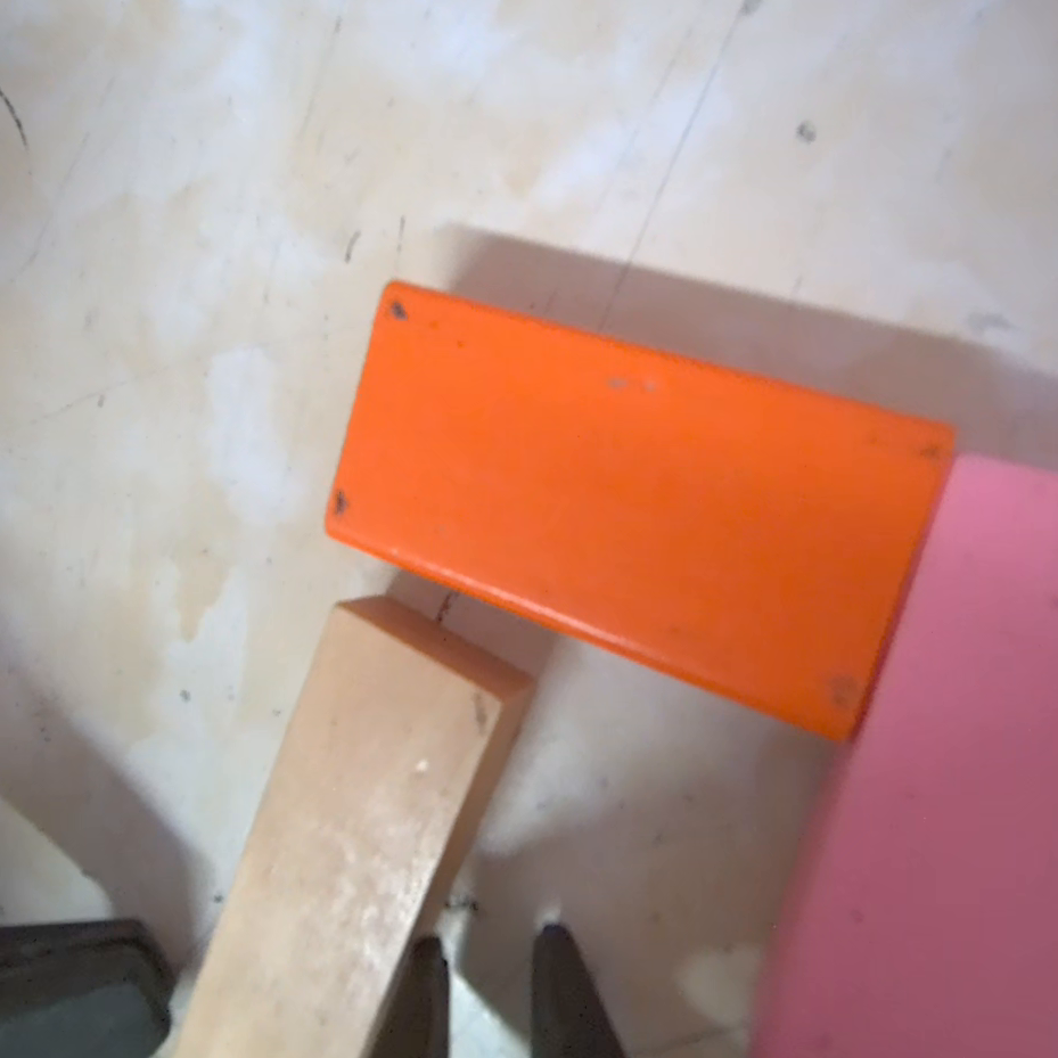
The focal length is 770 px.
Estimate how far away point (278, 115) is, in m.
0.108
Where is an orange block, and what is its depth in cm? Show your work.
Pixel: (686, 507)
Edge pixels: (355, 403), (904, 586)
Apparent span = √((904 - 355)² + (586 - 403)²) = 579 px
Physical span ≈ 5.8 cm
Distance from the camera = focal length × physical span / apparent span = 770 × 5.8 / 579 = 7.7 cm
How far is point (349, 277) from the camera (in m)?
0.105
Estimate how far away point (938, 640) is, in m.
0.068
